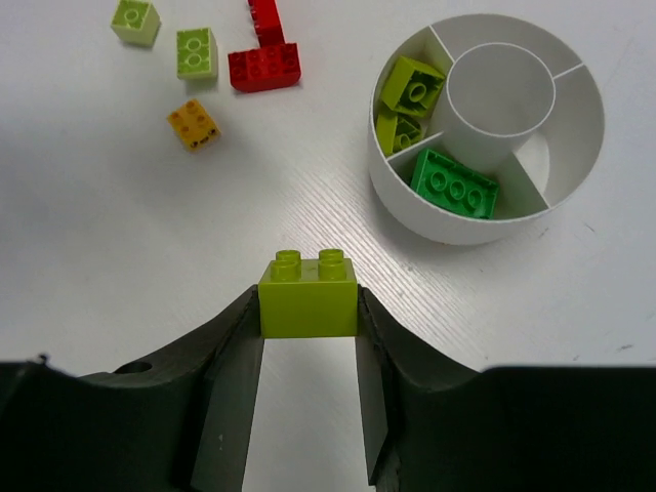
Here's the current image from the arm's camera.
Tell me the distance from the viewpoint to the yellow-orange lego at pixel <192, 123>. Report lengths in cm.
34.8 cm.

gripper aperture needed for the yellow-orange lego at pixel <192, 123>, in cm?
3.1 cm.

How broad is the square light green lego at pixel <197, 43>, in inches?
1.4 in.

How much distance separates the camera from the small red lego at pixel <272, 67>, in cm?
35.4 cm.

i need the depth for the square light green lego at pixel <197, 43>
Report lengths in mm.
364 mm.

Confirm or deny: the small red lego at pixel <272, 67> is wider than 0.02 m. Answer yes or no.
Yes.

